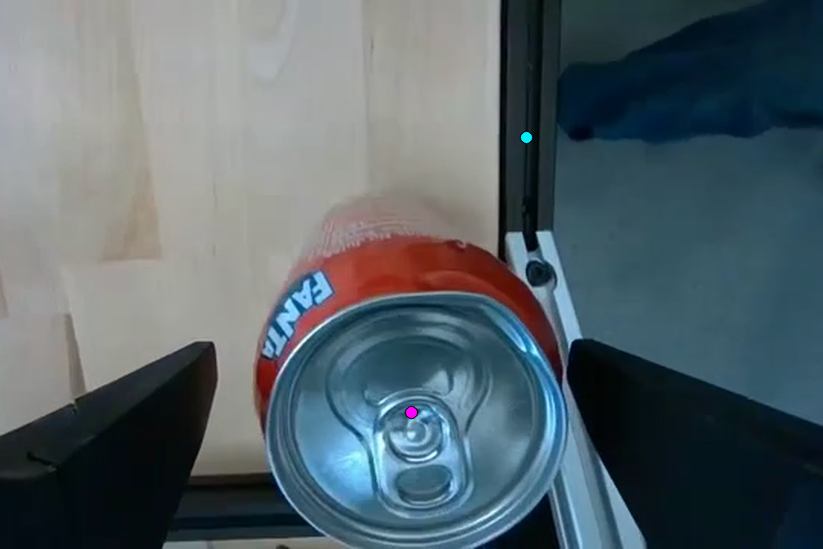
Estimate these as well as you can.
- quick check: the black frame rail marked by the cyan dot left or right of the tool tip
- Right
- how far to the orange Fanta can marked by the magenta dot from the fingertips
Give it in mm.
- 21 millimeters
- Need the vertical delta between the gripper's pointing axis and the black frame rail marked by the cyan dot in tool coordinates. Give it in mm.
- 41 millimeters up
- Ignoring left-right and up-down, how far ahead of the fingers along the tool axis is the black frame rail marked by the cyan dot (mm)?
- 106 millimeters
